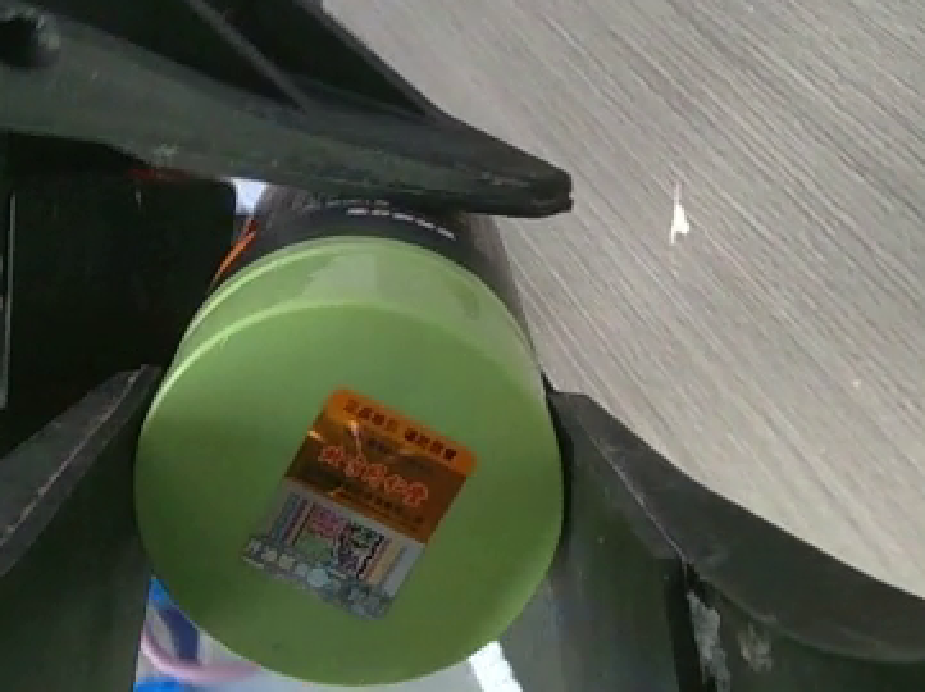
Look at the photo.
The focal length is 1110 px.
distance from camera to the label at (x=375, y=475) - 12.4 centimeters
grip width for the label at (x=375, y=475) - 1.8 centimeters
